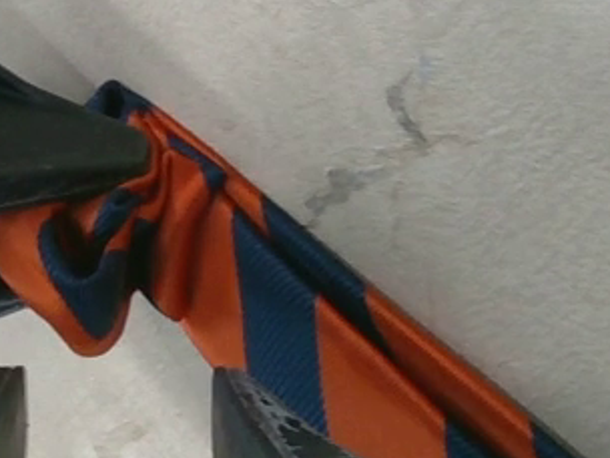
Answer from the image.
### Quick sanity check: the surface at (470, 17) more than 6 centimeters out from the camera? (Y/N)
Y

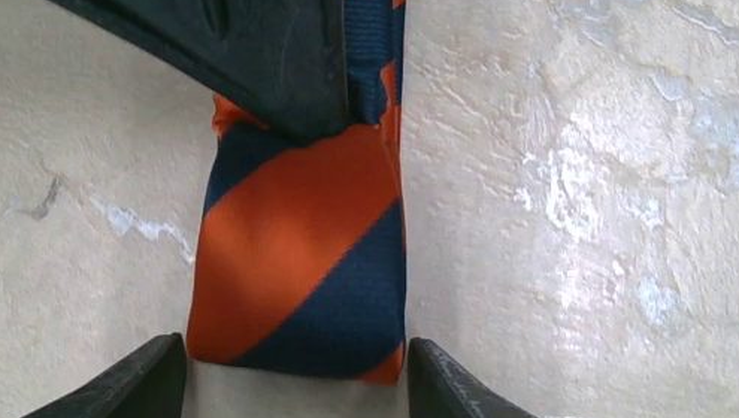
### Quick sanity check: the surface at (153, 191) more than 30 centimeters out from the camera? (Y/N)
N

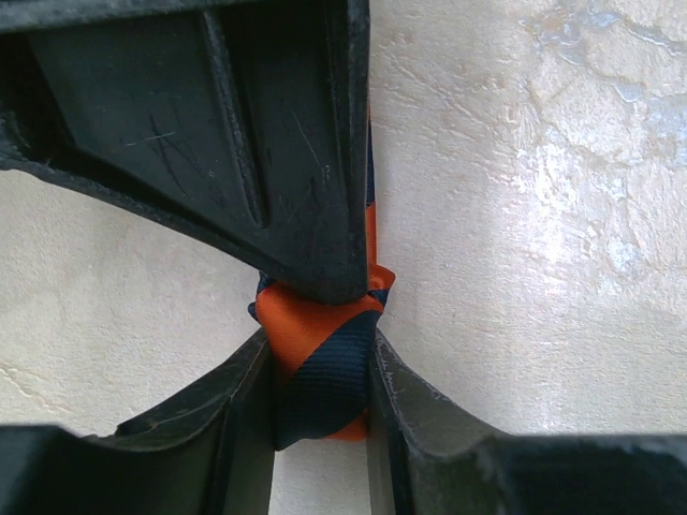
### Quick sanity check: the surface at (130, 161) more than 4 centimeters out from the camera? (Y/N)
Y

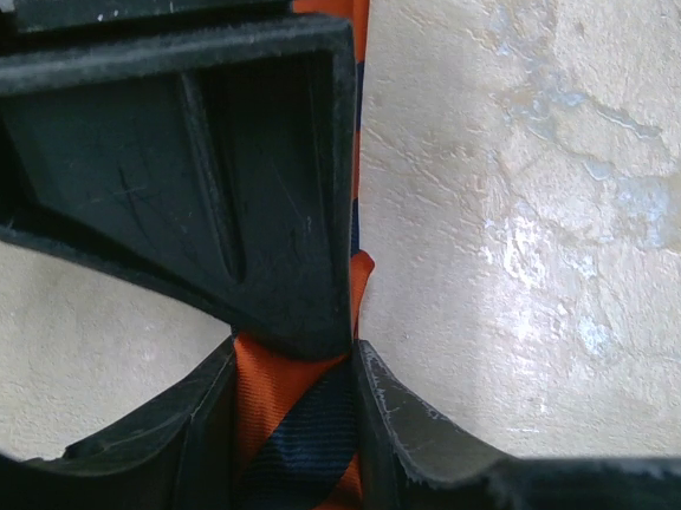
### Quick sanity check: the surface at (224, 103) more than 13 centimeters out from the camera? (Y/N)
N

